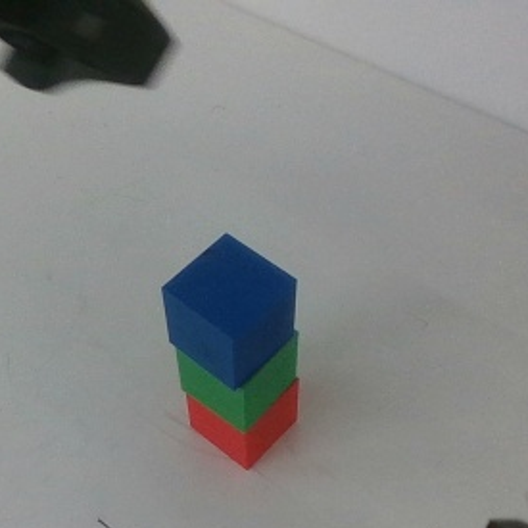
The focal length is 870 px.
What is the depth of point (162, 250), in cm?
65.3
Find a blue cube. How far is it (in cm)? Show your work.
Pixel: (231, 296)
Opposite edges: (181, 271), (280, 347)
Size in pixels = √((280 − 181)² + (347 − 271)²) = 125 px
Actual size ≈ 6.7 cm
Distance from the camera = focal length × actual size ÷ size in pixels = 870 × 6.7 ÷ 125 = 46.6 cm
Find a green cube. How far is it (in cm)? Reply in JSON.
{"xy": [239, 404], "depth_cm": 48.1}
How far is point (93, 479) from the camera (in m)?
0.547
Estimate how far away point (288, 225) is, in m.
0.656
